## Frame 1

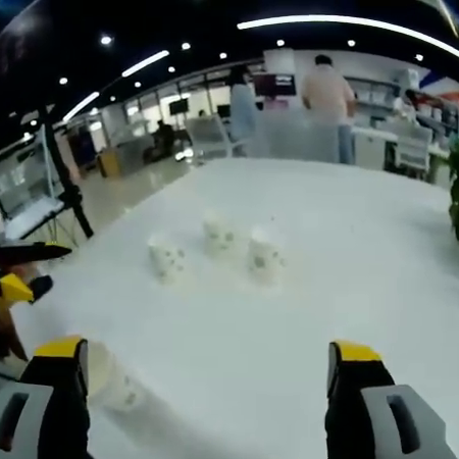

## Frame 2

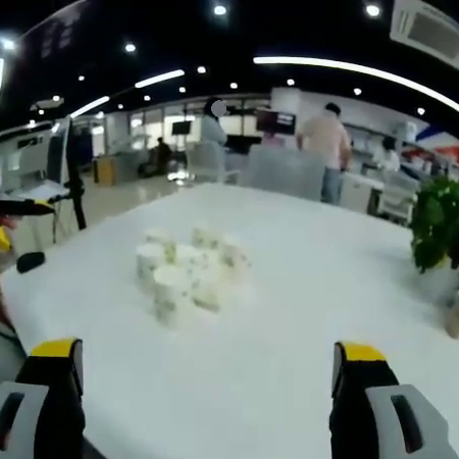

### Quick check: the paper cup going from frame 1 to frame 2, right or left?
Left.

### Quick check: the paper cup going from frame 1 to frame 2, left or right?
Left.

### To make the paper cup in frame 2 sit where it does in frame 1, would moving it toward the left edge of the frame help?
No.

